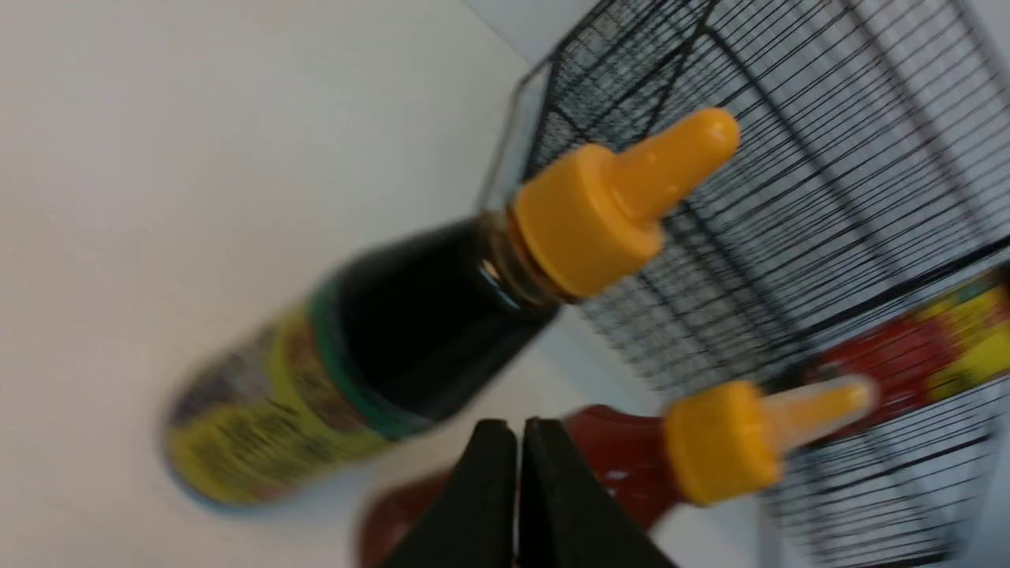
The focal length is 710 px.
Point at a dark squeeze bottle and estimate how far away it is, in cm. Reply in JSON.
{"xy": [383, 352], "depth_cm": 16.0}
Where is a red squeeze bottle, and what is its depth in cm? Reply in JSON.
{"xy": [696, 456], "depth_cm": 19.1}
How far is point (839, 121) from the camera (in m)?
0.543
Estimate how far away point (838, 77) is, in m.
0.526
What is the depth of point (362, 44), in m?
0.408
